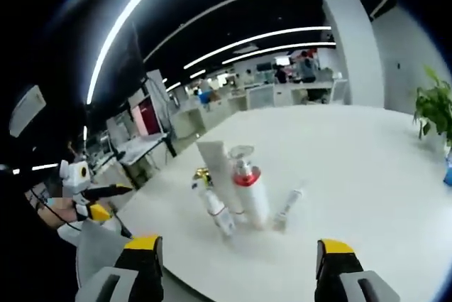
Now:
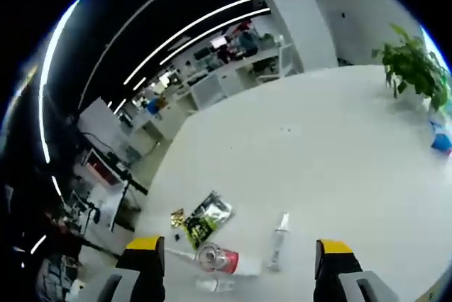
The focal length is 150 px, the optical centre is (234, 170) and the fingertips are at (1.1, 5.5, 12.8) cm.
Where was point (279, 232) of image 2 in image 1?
[295, 192]
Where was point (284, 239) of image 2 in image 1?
[297, 198]
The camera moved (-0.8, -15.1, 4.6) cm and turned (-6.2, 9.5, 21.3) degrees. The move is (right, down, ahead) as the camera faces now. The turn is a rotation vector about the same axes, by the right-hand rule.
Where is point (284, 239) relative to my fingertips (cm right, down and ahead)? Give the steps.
Match in image 1: (297, 198)
Lens distortion: too large to triangulate
Depth by eye ~ 28.4 cm
Right of the camera ~ 10.5 cm
Down from the camera ~ 14.7 cm
Offset = (right, down, depth) - fingertips = (10.5, 14.7, 28.4) - (1.1, 5.5, 12.8) = (9.4, 9.2, 15.6) cm
Between the fingers? no
